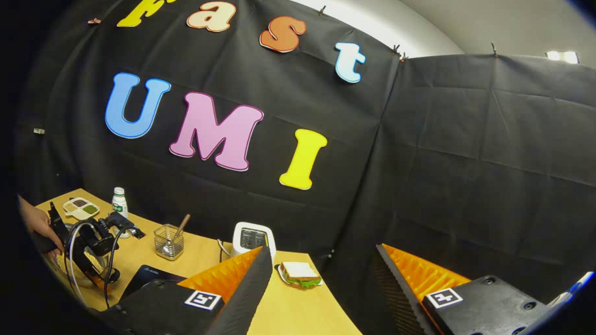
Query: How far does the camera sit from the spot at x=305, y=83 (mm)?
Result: It's 965 mm away.
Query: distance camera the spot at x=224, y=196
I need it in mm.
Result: Approximately 933 mm.
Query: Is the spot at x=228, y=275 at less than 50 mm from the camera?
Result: no
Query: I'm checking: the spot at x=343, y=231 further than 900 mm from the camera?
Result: yes
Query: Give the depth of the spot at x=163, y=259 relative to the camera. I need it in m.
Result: The depth is 0.532 m.
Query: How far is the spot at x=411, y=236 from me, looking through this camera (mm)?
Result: Maybe 784 mm.
